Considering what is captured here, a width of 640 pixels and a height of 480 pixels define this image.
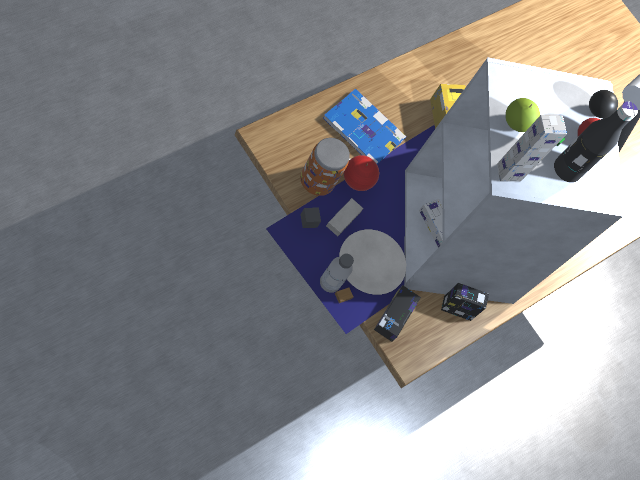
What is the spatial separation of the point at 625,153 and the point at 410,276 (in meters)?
0.74

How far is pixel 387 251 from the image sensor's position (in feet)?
7.84

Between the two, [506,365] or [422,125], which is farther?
[506,365]

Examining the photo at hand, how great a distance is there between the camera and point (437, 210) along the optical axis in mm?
2424

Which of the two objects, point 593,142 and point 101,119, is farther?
point 101,119

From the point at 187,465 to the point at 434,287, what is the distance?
3.110 ft

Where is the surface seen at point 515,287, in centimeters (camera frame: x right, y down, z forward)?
(44.5, 10.8, 233.8)

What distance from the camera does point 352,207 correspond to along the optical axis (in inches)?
94.25

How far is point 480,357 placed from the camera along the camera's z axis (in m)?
3.21

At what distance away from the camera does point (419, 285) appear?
2.35 metres

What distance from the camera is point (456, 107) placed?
2.21m

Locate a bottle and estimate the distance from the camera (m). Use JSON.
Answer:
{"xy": [337, 273], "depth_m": 2.231}

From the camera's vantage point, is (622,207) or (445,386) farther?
(445,386)

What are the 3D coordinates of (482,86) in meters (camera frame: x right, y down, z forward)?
(0.338, -0.319, 2.135)

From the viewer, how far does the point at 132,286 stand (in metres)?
3.01

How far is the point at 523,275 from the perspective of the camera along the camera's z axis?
2.27 metres

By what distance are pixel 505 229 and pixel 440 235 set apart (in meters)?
0.35

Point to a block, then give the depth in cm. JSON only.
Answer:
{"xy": [344, 217], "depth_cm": 237.8}

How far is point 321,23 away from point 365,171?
132.5cm
